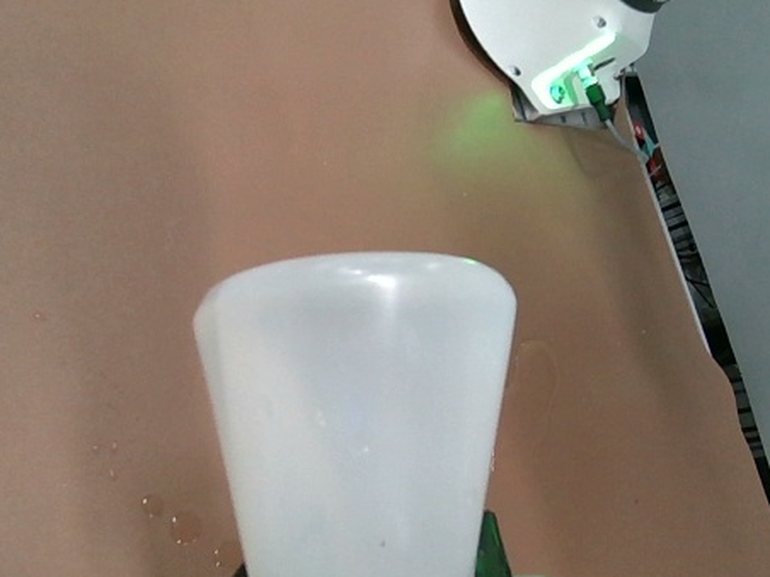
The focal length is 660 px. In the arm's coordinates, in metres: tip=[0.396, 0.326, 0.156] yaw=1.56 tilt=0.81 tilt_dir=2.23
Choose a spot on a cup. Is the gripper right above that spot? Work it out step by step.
Cup: at (356, 365)
Spot straight below the gripper: (160, 545)
Error right in the image: about -0.043 m, ignoring height (the point only appears right of the landing spot because of the viewpoint)
Error up in the image: about 0.029 m
Image right, in the arm's axes = (cos(yaw), sin(yaw)) = (cos(1.56), sin(1.56)) = (0.011, 1.000)
Image up, in the arm's axes = (-sin(yaw), cos(yaw)) = (-1.000, 0.011)
Move = error right * image right + error up * image up = -0.043 * (0.011, 1.000) + 0.029 * (-1.000, 0.011) = (-0.029, -0.043) m
New position = tip + move = (0.396, 0.326) + (-0.029, -0.043) = (0.367, 0.283) m
Length of the move = sqrt((-0.029)^2 + (-0.043)^2) = 0.052 m
Lined up (within 0.02 m)? 0.052 >= 0.02, so no
